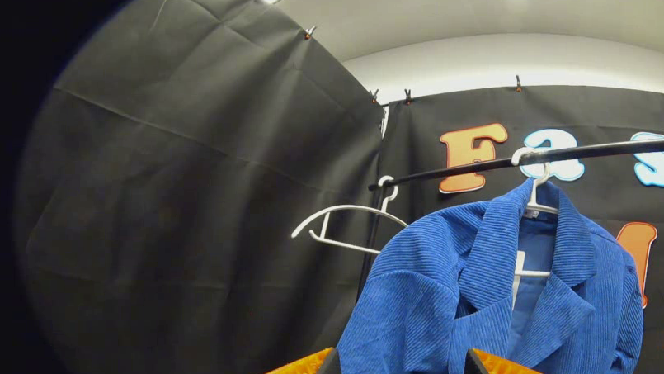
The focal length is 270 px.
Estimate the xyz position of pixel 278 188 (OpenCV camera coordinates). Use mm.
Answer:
(-164, 2, 792)

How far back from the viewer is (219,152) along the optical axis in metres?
0.655

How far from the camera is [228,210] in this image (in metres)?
0.661

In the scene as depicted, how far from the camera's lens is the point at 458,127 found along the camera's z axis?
98.7 cm

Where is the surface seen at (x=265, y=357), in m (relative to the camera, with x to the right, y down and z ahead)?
(-0.245, 0.549, 0.621)

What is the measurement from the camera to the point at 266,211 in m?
0.752

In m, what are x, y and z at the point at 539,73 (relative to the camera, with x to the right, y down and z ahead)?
(1.390, -1.051, 1.322)

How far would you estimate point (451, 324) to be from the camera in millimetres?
210

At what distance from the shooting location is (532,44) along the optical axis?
1.459 m

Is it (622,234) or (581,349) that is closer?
(581,349)

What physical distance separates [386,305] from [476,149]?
847 millimetres

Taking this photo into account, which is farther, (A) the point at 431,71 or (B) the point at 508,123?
(A) the point at 431,71

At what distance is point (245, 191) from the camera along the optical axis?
2.314 feet

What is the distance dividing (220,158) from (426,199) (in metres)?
0.733

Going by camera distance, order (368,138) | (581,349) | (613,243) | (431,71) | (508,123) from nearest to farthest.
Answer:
(581,349), (613,243), (508,123), (368,138), (431,71)

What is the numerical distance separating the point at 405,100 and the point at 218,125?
3.230 feet

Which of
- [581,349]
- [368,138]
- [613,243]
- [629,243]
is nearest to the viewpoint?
[581,349]

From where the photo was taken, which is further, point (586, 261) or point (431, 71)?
point (431, 71)

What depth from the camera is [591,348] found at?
0.129 m

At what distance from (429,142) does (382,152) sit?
0.244 metres

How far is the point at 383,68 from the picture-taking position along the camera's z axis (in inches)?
93.24

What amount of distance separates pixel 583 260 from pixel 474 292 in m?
0.150

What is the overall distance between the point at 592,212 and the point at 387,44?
8.187ft
